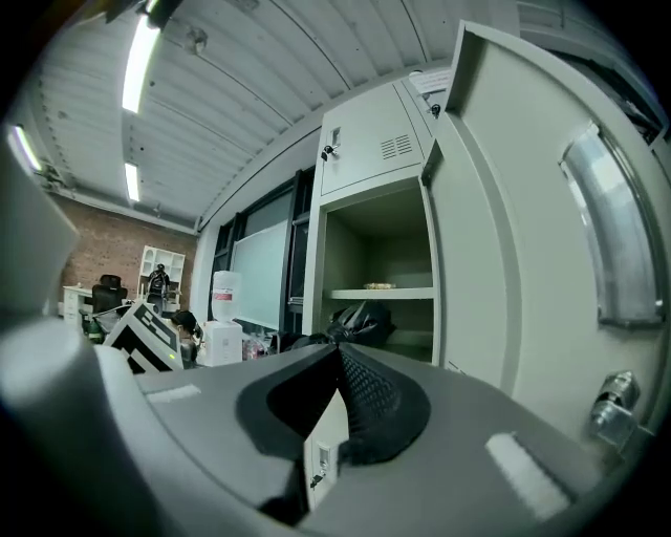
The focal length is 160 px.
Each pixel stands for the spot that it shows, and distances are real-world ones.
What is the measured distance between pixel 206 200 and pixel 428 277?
3.792m

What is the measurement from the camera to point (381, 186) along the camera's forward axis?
29.7 cm

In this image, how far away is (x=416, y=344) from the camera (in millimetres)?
518

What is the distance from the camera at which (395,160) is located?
285 millimetres

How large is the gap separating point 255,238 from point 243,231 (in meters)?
0.679

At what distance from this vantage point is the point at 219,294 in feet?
3.738

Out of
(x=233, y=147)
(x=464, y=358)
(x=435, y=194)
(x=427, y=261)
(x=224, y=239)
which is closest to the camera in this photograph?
(x=464, y=358)

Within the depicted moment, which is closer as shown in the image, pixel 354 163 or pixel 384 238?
pixel 354 163

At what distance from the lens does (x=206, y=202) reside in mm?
2571

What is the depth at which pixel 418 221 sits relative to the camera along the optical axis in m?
0.455

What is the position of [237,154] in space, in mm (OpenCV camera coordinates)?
(-1320, -1477, 1631)

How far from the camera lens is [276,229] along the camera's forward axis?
1.803 meters

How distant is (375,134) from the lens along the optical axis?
32.4 centimetres

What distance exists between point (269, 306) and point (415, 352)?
4.999 ft

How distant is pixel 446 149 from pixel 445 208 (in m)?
0.085

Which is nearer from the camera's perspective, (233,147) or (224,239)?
(233,147)

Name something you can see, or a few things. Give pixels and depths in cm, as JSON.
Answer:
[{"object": "umbrella", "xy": [356, 322], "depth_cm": 22.4}]

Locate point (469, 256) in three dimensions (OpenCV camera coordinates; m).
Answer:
(0.146, -0.011, 0.146)
